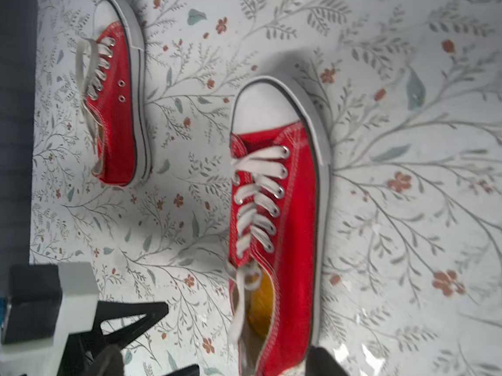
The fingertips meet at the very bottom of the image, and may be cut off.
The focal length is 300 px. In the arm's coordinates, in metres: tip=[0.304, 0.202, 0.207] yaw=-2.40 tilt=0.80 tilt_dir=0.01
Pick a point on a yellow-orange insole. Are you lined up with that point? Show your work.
Yellow-orange insole: at (262, 303)
Spot straight below the gripper: (359, 267)
Error right in the image ≈ -0.062 m
Error up in the image ≈ -0.026 m
Image right, in the arm's axes = (cos(yaw), sin(yaw)) = (cos(-2.40), sin(-2.40)) = (-0.737, -0.675)
Image up, in the arm's axes = (-sin(yaw), cos(yaw)) = (0.675, -0.737)
Move = error right · image right + error up · image up = -0.062 · (-0.737, -0.675) + (-0.026) · (0.675, -0.737) = (0.028, 0.061) m
Goal = tip + move = (0.304, 0.202) + (0.028, 0.061) = (0.332, 0.263) m
Length of the move = √(0.028² + 0.061²) = 0.067 m
Lined up (within 0.02 m)? 0.067 ≥ 0.02, so no
